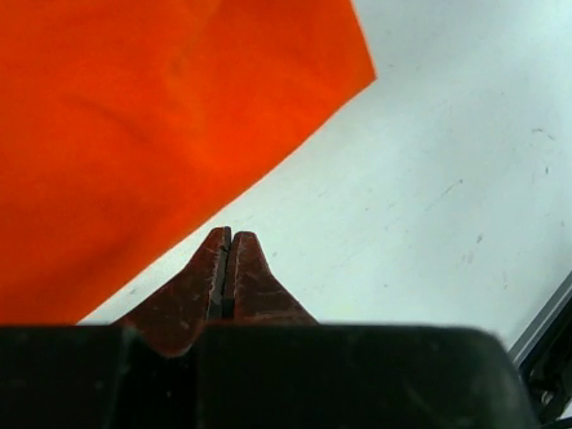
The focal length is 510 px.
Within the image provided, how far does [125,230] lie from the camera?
0.181 metres

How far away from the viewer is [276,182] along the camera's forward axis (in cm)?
24.1

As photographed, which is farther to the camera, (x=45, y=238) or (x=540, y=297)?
(x=540, y=297)

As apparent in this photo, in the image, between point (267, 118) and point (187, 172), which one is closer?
point (187, 172)

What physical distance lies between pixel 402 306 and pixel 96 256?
0.655 feet

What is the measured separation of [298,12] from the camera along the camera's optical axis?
0.216 m

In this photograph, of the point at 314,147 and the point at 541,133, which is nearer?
the point at 314,147

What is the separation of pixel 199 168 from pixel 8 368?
0.542ft

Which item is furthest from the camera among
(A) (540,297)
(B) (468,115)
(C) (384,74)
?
(A) (540,297)

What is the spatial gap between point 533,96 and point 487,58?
2.71 inches

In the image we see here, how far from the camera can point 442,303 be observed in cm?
34.0

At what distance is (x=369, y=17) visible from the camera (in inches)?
10.42

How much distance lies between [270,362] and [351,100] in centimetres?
24.4

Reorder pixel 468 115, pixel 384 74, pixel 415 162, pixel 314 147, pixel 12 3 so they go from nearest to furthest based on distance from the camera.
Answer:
1. pixel 12 3
2. pixel 314 147
3. pixel 384 74
4. pixel 415 162
5. pixel 468 115

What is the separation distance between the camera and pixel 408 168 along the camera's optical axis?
0.301m

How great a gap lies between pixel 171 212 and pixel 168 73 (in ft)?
0.169

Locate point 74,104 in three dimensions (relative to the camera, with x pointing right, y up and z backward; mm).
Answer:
(-70, 37, -162)

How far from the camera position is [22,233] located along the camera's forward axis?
0.157m

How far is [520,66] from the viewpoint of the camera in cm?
36.6

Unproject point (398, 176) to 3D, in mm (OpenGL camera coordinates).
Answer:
(64, 22, -296)

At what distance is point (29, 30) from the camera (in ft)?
0.495

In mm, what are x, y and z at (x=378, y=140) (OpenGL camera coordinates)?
(51, 41, -281)

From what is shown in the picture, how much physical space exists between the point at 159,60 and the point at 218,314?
0.391ft
